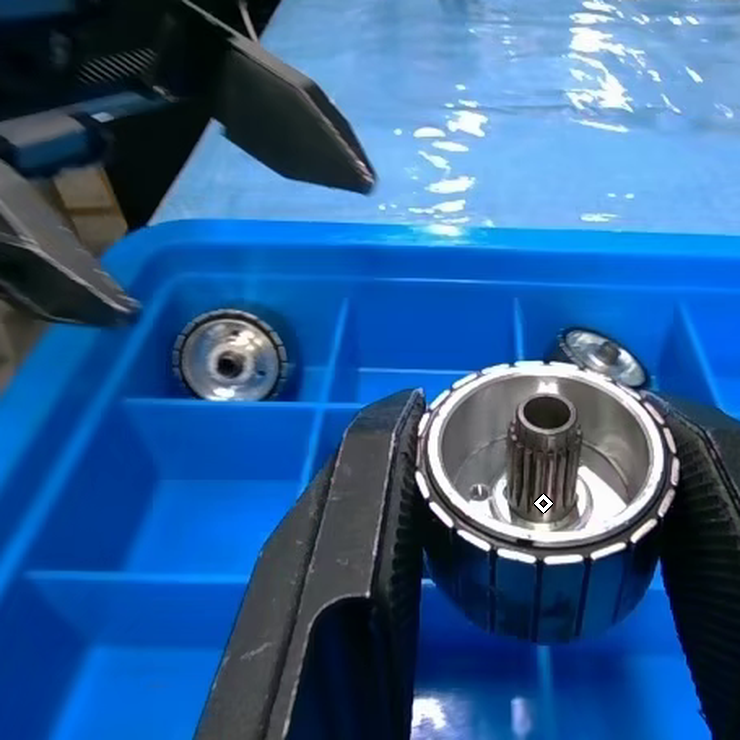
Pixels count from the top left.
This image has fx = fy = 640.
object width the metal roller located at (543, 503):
3.0 centimeters
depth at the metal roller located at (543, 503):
7.9 centimeters
